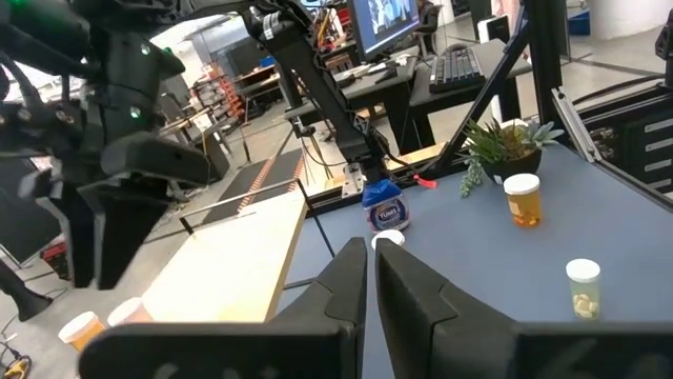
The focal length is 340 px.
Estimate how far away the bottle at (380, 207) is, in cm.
55.9
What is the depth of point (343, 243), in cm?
62.0
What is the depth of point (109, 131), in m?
0.262
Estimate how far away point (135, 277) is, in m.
2.726
